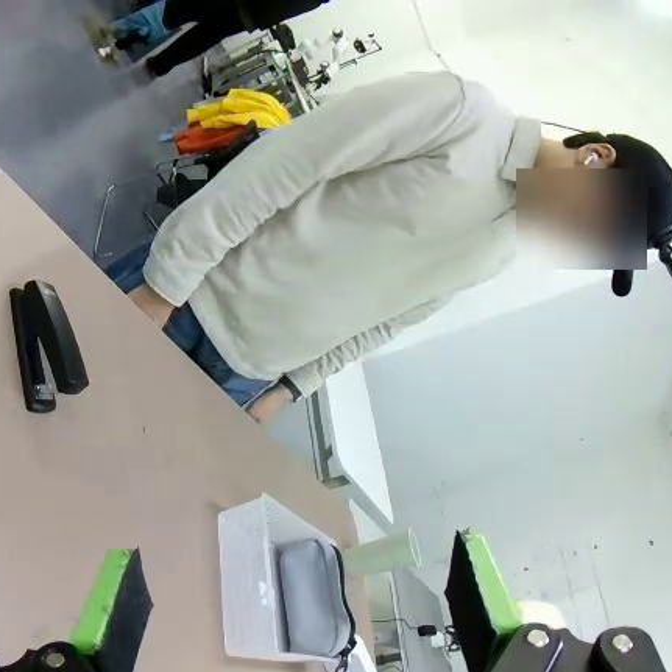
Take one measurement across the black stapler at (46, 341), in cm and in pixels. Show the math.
Actual span ≈ 10.5 cm
Opposite edges: (34, 281), (56, 390)
Span in pixels = √((56 - 34)² + (390 - 281)²) = 111 px
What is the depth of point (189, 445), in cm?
74.3
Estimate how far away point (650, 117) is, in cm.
238.2
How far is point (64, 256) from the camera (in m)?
0.605
